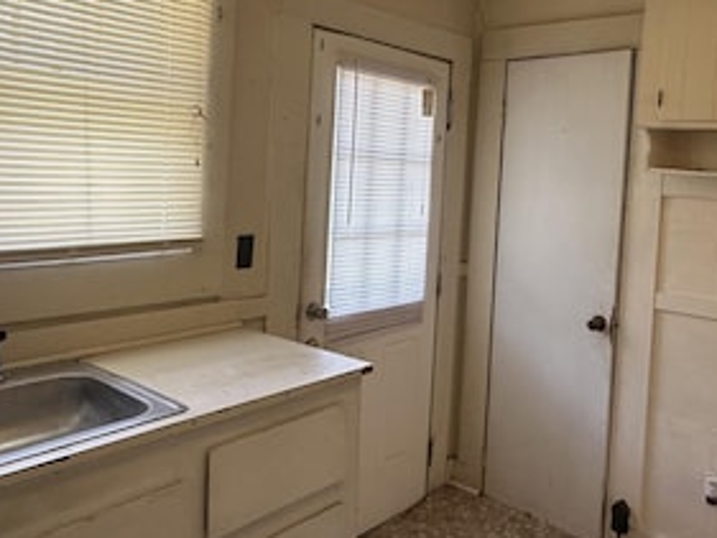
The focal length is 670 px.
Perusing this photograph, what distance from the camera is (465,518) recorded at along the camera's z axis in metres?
3.13

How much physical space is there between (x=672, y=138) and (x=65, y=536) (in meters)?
2.32

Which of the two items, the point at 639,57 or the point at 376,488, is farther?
the point at 376,488

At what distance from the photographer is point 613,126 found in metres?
2.68

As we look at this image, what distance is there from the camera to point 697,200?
8.07ft

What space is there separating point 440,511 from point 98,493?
2068 mm

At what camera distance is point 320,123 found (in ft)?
8.31

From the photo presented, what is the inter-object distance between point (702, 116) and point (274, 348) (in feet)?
5.38

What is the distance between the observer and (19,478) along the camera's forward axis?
4.37ft

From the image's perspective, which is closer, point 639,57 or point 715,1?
point 715,1

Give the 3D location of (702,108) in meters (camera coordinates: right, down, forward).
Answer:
(1.20, -0.56, 2.18)

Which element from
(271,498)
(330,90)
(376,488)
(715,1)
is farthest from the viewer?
(376,488)

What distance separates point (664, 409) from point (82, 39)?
244cm

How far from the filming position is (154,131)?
2.10 m

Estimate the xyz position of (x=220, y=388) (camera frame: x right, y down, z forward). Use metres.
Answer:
(-0.33, 0.29, 1.77)

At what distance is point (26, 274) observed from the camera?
75.4 inches

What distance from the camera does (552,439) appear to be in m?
3.02

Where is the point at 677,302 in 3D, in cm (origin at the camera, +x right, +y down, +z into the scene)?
(126, 12, 255)

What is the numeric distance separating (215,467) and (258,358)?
47cm

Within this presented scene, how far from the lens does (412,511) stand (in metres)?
3.20

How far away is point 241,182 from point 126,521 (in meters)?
1.19

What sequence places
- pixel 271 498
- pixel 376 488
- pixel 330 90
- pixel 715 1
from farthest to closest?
pixel 376 488 > pixel 330 90 > pixel 715 1 > pixel 271 498
